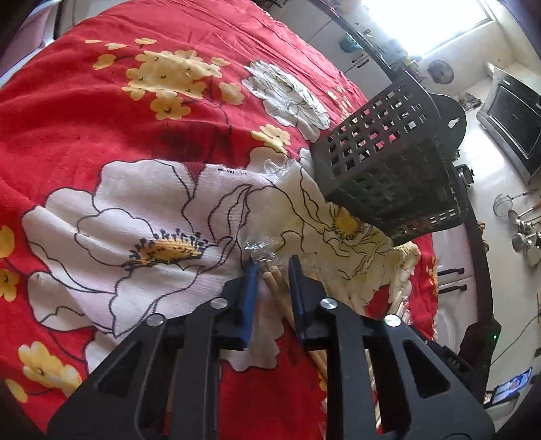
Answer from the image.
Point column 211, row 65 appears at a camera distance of 13.3cm.
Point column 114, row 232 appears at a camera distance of 6.7cm.
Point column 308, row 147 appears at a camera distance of 19.4cm.
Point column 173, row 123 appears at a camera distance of 10.4cm.
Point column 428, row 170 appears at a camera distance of 11.9cm.
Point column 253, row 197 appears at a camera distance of 11.8cm.
